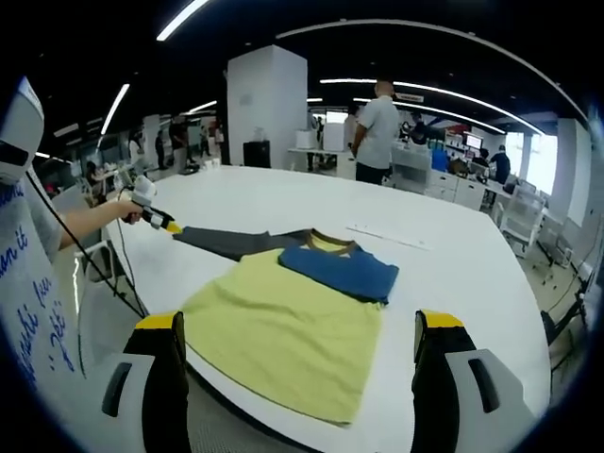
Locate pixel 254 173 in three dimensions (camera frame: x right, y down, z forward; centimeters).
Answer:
(-31.4, -37.8, 134.7)

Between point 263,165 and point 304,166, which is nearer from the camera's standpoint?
point 263,165

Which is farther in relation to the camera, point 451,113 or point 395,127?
point 451,113

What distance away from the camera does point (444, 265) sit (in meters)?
0.44

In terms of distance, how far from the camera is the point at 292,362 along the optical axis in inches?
10.03

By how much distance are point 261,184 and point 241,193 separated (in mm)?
177

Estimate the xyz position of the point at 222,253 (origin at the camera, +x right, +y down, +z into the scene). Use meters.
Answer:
(-0.210, 0.072, 0.515)

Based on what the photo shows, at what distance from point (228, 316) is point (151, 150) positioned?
6.38 m

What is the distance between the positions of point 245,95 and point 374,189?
2838mm

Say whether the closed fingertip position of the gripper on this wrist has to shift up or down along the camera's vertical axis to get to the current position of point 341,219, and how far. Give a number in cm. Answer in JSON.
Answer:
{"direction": "up", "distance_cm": 8.2}

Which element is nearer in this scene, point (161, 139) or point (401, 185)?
point (401, 185)

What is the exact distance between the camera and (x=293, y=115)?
3036 mm

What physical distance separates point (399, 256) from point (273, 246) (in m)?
0.35

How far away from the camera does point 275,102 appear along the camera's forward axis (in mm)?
2610

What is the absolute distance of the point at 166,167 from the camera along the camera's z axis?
4604mm

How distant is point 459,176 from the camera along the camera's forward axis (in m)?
1.69

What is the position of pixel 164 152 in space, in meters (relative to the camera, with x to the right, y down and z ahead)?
(-3.814, -2.119, 4.452)

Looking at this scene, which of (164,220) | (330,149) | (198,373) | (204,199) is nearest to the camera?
(198,373)

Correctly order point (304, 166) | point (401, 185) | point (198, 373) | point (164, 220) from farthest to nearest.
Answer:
point (304, 166) → point (401, 185) → point (164, 220) → point (198, 373)

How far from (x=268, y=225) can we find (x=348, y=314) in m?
0.42

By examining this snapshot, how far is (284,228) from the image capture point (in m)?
0.64

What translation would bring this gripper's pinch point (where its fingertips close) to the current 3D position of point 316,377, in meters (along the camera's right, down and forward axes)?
(0.015, 0.165, 0.104)

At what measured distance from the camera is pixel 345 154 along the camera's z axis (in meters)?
2.37

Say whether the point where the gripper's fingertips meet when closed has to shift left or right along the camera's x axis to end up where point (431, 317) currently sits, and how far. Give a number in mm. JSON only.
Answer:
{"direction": "right", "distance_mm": 64}

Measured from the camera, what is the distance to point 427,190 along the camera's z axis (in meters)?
1.63

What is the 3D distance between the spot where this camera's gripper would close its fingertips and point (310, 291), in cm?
28.0

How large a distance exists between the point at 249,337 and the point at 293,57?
150.93 inches
